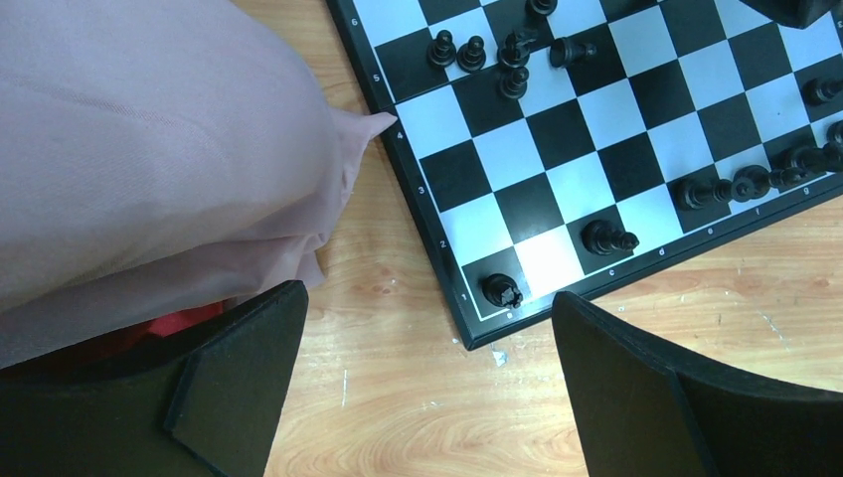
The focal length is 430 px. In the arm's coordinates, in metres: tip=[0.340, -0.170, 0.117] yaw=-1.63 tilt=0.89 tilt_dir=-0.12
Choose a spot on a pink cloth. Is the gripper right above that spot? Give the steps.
Pink cloth: pixel (150, 150)
Going straight down, the gripper lands at: (416, 276)
Offset right in the picture ≈ -0.066 m
Offset up in the picture ≈ 0.038 m
Picture right, in the arm's axes = (cos(yaw), sin(yaw)) = (cos(-1.63), sin(-1.63)) = (-0.059, -0.998)
Picture up, in the arm's axes = (-sin(yaw), cos(yaw)) = (0.998, -0.059)
Move = offset right · picture right + offset up · picture up = -0.066 · (-0.059, -0.998) + 0.038 · (0.998, -0.059) = (0.042, 0.064) m
Goal = tip + move = (0.340, -0.170) + (0.042, 0.064) = (0.382, -0.106) m
Distance to move = √(0.042² + 0.064²) = 0.077 m
Lined up (within 0.02 m)? 0.077 ≥ 0.02, so no
